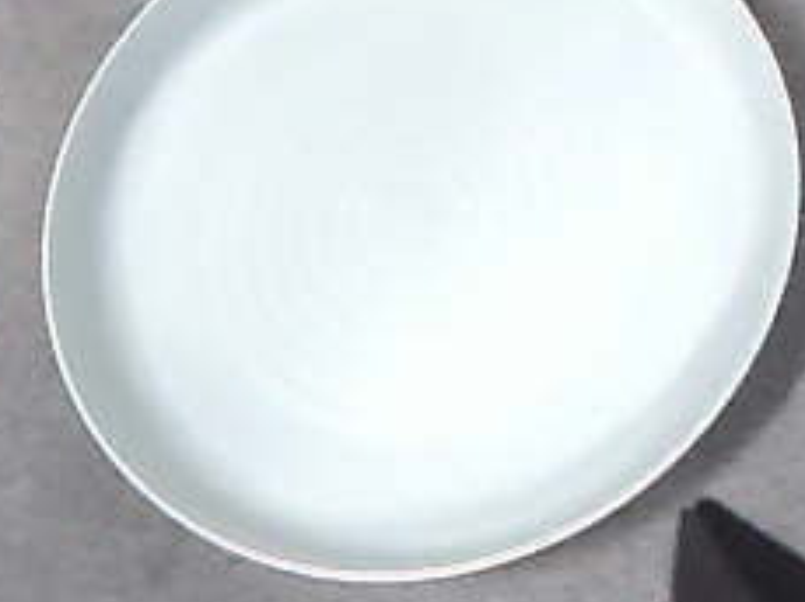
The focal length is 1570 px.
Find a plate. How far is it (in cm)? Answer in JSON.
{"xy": [418, 236], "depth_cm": 38.8}
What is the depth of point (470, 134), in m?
0.394
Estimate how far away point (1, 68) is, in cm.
46.0
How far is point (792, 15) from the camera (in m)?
0.381
